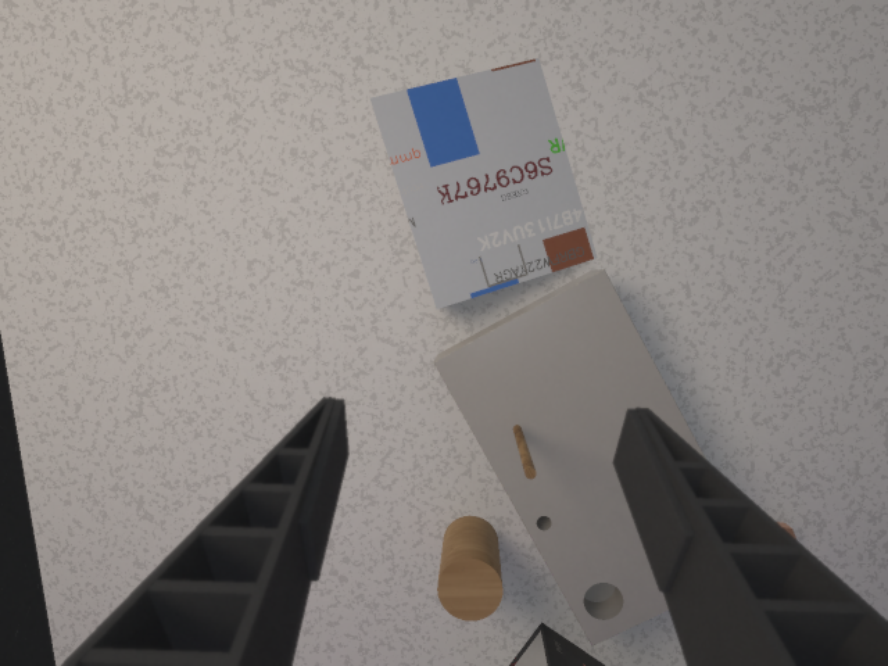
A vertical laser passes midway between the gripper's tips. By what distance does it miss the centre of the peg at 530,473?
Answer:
Around 3.9 cm.
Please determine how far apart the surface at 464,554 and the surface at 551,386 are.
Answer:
Around 8.8 cm.
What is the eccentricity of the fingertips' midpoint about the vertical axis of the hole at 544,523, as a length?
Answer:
Around 8.6 cm.
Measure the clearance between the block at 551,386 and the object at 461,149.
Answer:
Around 0.5 cm.
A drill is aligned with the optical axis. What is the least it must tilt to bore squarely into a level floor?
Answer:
Around 6 degrees.
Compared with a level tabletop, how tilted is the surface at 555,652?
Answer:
Around 90 degrees.
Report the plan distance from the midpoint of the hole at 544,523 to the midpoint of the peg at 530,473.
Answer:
Around 4.8 cm.
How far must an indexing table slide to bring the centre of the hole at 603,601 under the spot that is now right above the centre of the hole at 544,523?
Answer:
Around 4.8 cm.
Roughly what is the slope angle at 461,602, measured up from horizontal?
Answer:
Around 0 degrees.
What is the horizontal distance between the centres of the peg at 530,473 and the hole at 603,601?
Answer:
Around 9.4 cm.
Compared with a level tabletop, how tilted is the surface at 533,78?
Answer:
Around 15 degrees.
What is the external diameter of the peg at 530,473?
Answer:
Around 0.4 cm.
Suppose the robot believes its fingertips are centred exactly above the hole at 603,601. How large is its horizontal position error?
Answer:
Around 13.2 cm.
